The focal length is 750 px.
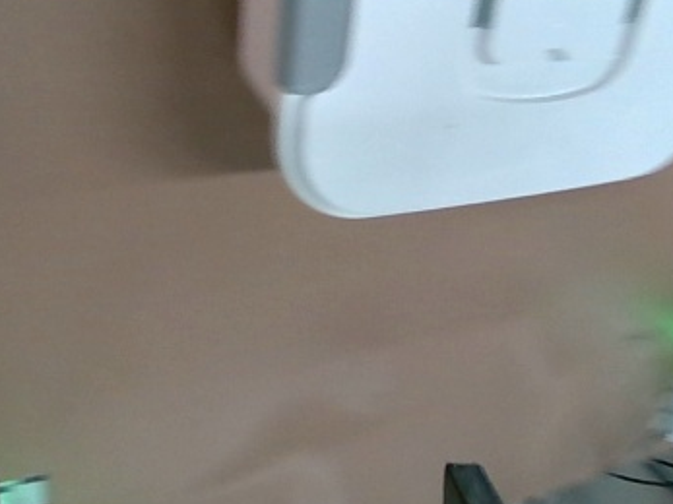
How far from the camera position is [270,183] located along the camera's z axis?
0.585 m

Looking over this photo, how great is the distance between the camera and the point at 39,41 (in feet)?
1.470

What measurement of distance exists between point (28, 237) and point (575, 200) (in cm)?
52.1

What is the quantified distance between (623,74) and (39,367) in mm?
471

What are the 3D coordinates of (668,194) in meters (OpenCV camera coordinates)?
(0.354, -0.063, 0.834)

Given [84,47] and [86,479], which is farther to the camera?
[86,479]

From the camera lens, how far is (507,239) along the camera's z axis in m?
0.752

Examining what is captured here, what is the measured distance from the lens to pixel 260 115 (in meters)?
0.549

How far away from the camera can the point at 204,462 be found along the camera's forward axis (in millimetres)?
725

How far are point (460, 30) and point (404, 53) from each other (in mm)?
36

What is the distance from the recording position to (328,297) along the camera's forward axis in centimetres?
68.1

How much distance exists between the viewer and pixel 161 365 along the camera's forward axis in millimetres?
634

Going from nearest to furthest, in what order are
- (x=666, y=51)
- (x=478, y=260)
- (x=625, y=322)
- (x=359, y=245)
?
(x=666, y=51)
(x=359, y=245)
(x=478, y=260)
(x=625, y=322)

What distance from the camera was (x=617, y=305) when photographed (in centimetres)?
90.4

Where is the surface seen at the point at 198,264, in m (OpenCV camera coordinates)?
(-0.110, 0.010, 0.595)

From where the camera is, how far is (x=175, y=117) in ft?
1.697

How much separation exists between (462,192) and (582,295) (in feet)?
1.463

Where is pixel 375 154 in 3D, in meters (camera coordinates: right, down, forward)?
(0.021, -0.055, 0.420)

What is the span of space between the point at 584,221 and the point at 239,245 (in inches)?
15.10

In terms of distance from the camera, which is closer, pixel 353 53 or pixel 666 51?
pixel 353 53

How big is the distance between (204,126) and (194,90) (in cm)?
3.0

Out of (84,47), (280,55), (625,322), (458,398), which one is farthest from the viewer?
(625,322)

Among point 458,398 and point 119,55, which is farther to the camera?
point 458,398
